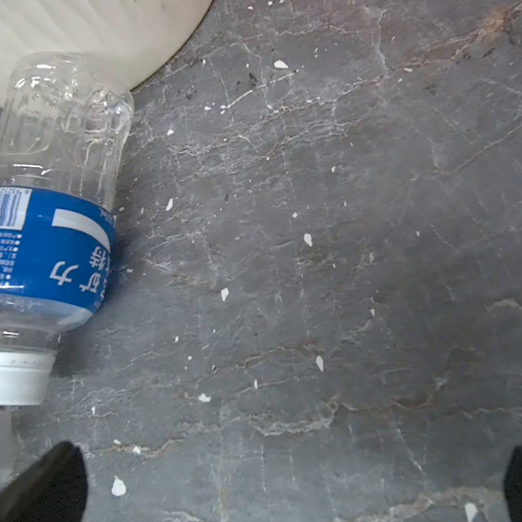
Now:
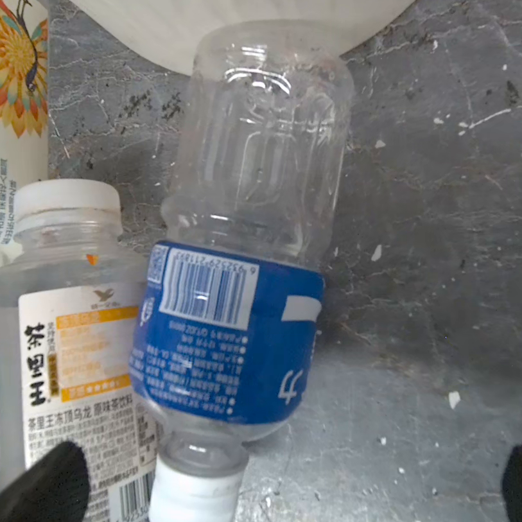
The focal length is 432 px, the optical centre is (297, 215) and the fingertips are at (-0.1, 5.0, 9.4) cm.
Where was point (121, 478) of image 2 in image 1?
out of view
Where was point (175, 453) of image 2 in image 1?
out of view
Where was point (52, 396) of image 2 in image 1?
out of view
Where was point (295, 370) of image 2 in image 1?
[69, 263]
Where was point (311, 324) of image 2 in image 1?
[88, 238]
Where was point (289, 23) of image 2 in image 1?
[74, 54]
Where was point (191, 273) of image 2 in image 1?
out of view
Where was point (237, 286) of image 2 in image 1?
[15, 202]
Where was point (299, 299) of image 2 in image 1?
[68, 213]
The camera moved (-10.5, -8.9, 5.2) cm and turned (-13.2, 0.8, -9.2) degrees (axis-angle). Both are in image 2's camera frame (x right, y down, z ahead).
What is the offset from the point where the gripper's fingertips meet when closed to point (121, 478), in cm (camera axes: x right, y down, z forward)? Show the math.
Same point in image 1: out of view, so can't triangulate
Estimated depth ≈ 14.8 cm
Right of the camera ≈ -6.0 cm
Down from the camera ≈ 8.4 cm
From the fingertips = (right, down, depth) - fingertips = (-6.0, 8.4, 14.8) - (-0.1, 5.0, 9.4) = (-5.9, 3.4, 5.4) cm
Between the fingers? no
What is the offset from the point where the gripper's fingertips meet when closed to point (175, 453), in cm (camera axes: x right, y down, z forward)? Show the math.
Same point in image 1: out of view, so can't triangulate
Estimated depth ≈ 14.5 cm
Right of the camera ≈ -4.1 cm
Down from the camera ≈ 7.5 cm
From the fingertips = (right, down, depth) - fingertips = (-4.1, 7.5, 14.5) - (-0.1, 5.0, 9.4) = (-4.0, 2.5, 5.1) cm
Between the fingers? no
